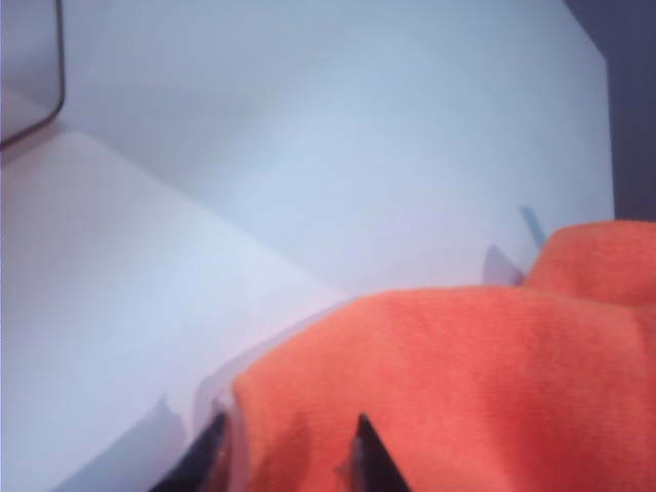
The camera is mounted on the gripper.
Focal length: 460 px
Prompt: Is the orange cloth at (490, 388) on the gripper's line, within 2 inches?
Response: Nope.

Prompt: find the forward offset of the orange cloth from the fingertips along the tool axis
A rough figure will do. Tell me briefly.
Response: Around 2 inches to go.

